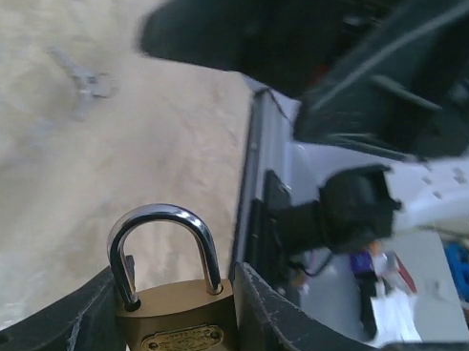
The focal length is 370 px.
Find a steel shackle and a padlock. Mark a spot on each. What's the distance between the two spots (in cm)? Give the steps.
Steel shackle: pixel (160, 212), depth ~ 9.9 cm
Padlock: pixel (180, 329), depth ~ 11.4 cm
Gap in the image plane ~ 3.7 cm
Depth gap = 11.4 - 9.9 = 1.5 cm
Distance = sqrt(gap in the image plane**2 + depth gap**2) = sqrt(3.7**2 + 1.5**2) = 4.0 cm
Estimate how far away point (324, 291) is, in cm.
59.4
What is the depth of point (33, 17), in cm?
26.1
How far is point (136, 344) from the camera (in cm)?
11.7
